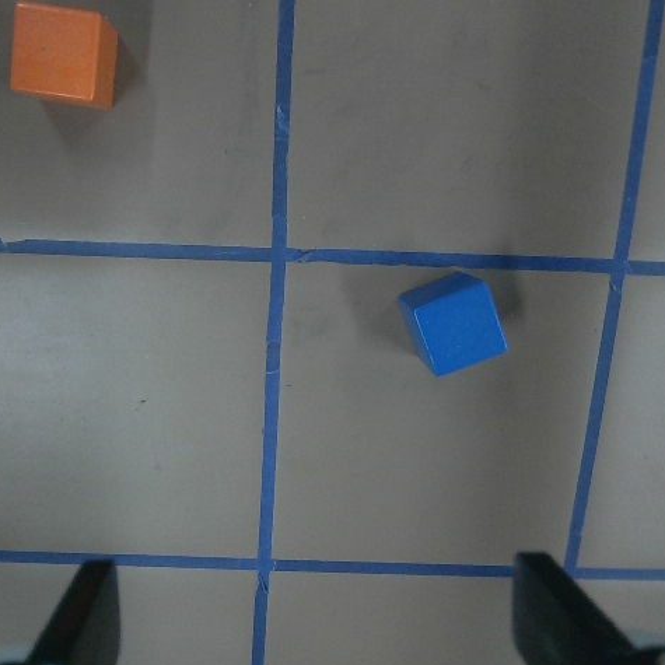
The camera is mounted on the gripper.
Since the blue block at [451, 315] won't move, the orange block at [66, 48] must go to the right in the image to meet it.
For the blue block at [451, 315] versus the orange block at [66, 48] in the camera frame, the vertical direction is down.
